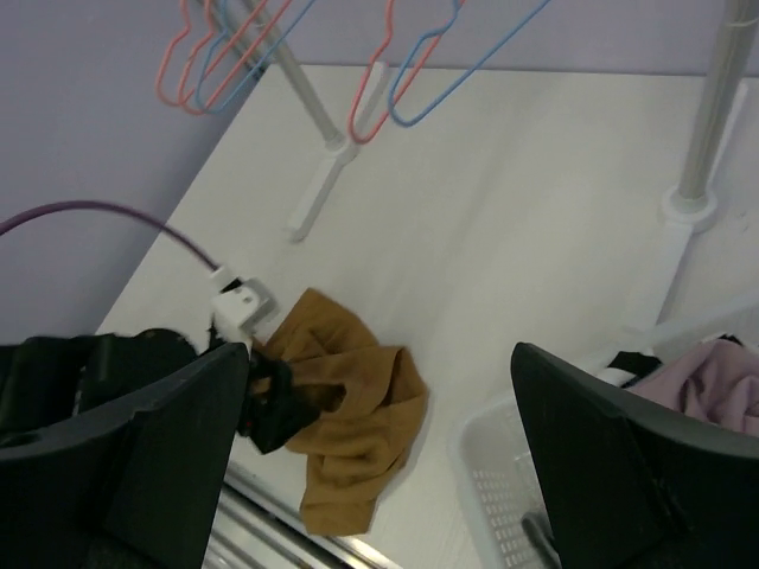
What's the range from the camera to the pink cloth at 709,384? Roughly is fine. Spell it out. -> fourteen inches
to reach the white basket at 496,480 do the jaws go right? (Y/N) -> Y
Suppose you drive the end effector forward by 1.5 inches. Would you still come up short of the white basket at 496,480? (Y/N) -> Y
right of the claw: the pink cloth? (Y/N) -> Y
